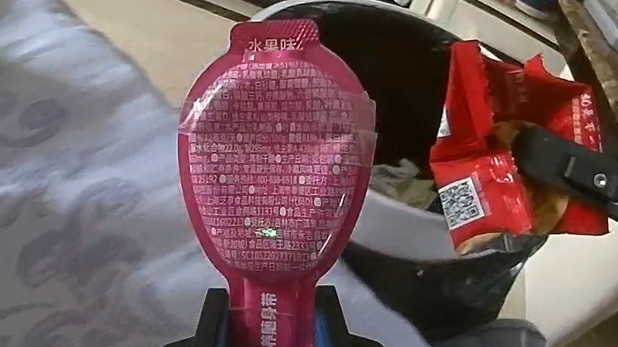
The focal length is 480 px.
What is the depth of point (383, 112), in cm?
33.1
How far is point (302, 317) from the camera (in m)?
0.100
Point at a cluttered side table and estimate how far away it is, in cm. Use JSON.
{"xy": [599, 69], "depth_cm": 56.5}
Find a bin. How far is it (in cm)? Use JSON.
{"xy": [386, 220], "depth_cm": 17.7}
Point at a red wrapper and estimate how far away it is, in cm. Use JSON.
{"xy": [504, 146], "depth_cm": 14.7}
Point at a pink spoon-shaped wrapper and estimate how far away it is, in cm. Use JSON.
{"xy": [276, 161], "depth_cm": 9.3}
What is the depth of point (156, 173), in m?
0.190
